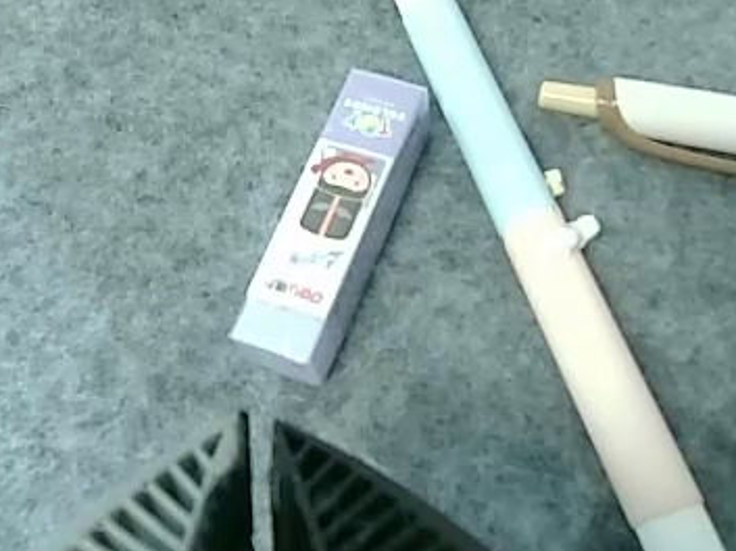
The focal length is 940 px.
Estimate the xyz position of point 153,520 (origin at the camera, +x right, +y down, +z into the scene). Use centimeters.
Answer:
(-2.4, 2.7, 10.4)

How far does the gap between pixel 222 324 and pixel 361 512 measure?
0.089 meters

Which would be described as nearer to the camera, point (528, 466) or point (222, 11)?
point (528, 466)

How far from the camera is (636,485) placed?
0.159 metres

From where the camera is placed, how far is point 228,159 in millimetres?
202

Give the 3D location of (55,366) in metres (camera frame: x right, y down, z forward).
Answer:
(-0.064, 0.019, 0.192)

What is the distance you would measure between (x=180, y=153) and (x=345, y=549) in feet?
0.403

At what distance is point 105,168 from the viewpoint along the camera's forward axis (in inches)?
8.08

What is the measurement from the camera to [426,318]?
184mm

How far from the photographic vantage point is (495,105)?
187mm

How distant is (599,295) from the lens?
0.172m

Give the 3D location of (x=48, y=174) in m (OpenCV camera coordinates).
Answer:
(-0.071, -0.022, 0.207)

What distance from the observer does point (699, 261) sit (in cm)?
17.9

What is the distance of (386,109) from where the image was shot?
0.185 m

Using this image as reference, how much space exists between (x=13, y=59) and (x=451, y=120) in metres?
0.105

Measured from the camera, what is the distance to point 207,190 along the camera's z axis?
0.655ft

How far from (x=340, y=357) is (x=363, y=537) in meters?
0.082

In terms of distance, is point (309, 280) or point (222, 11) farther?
point (222, 11)

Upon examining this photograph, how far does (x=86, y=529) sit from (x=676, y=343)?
0.377 feet

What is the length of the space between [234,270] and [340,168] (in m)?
0.032
